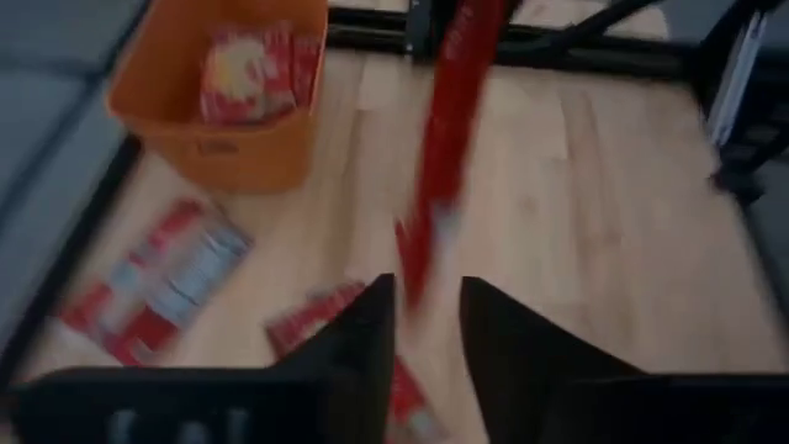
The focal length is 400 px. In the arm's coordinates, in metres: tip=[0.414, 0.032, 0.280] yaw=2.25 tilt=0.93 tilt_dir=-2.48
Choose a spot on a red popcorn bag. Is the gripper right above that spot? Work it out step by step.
Red popcorn bag: at (412, 423)
Spot straight below the gripper: (404, 427)
Gap right in the image ≈ 0.008 m
Gap up in the image ≈ 0.003 m
Image right, in the arm's axes = (cos(yaw), sin(yaw)) = (cos(2.25), sin(2.25)) = (-0.628, 0.778)
Image up, in the arm's axes = (-sin(yaw), cos(yaw)) = (-0.778, -0.628)
Move = gap right × image right + gap up × image up = 0.008 × (-0.628, 0.778) + 0.003 × (-0.778, -0.628) = (-0.007, 0.004) m
Goal = tip + move = (0.414, 0.032) + (-0.007, 0.004) = (0.407, 0.036) m
Length of the move = √((-0.007)² + 0.004²) = 0.008 m
Lined up (within 0.02 m)? 0.008 < 0.02, so yes
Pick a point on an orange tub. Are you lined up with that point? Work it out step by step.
Orange tub: at (239, 159)
Spot straight below the gripper: (404, 427)
Gap right in the image ≈ -0.161 m
Gap up in the image ≈ 0.225 m
Image right, in the arm's axes = (cos(yaw), sin(yaw)) = (cos(2.25), sin(2.25)) = (-0.628, 0.778)
Image up, in the arm's axes = (-sin(yaw), cos(yaw)) = (-0.778, -0.628)
Move = gap right × image right + gap up × image up = -0.161 × (-0.628, 0.778) + 0.225 × (-0.778, -0.628) = (-0.074, -0.267) m
Goal = tip + move = (0.414, 0.032) + (-0.074, -0.267) = (0.340, -0.235) m
Length of the move = √((-0.074)² + (-0.267)²) = 0.277 m
Lined up (within 0.02 m)? 0.277 ≥ 0.02, so no
